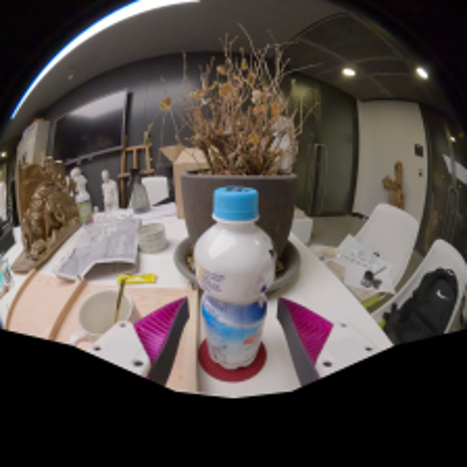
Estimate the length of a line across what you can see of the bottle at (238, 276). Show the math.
Real size ≈ 5.3 cm
Endpoints: (199, 281), (273, 272)
Size in the image = √((273 − 199)² + (281 − 272)²) = 75 px
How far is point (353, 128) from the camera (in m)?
2.600
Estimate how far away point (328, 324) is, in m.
0.097
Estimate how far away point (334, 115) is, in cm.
243.8
